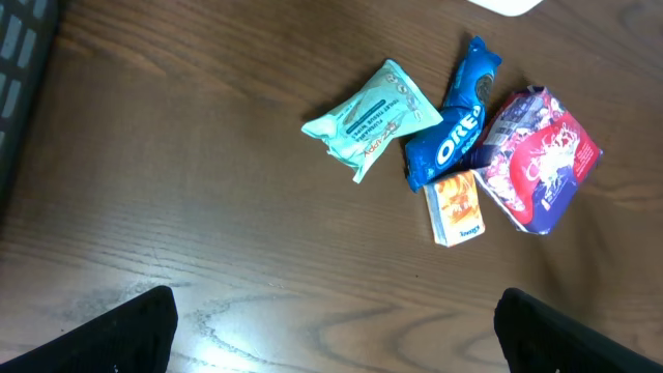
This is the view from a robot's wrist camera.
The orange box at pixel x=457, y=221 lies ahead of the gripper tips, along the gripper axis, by 24.0 cm.
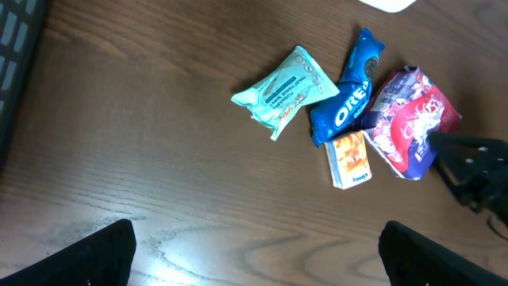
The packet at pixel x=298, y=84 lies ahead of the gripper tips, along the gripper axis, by 24.9 cm.
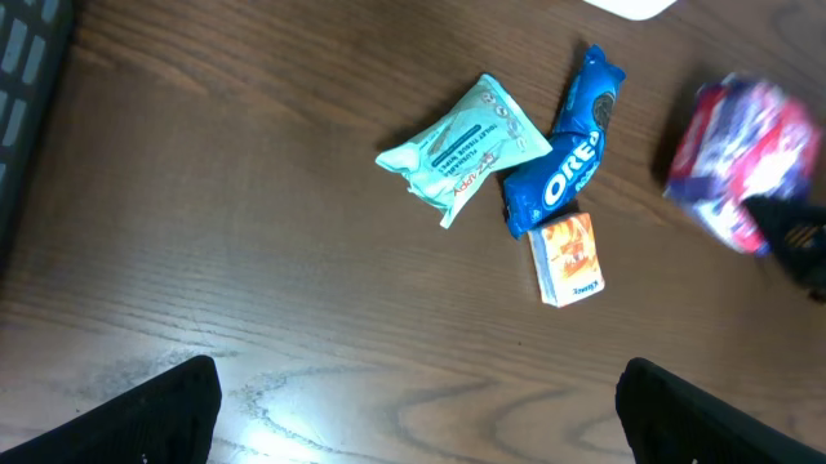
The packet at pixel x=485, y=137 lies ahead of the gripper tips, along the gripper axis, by 24.9 cm.
